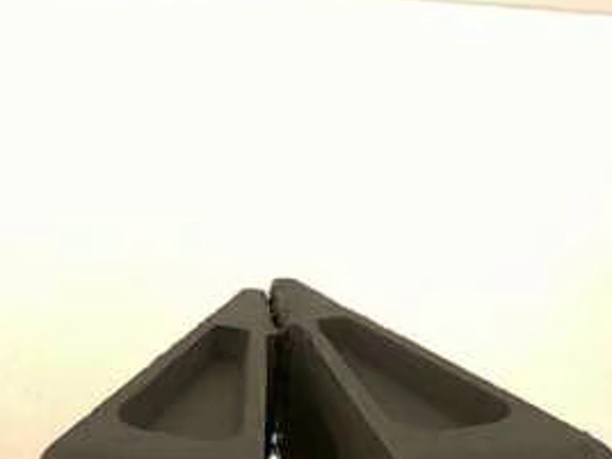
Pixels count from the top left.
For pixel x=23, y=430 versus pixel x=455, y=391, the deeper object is pixel x=23, y=430.
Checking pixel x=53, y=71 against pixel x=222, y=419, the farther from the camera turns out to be pixel x=53, y=71.
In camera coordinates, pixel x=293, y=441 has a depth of 12.6 cm.
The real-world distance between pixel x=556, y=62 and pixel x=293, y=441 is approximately 61.1 cm.
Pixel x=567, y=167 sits 62.9 cm from the camera.
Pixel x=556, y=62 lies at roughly 69.3 cm from the camera.
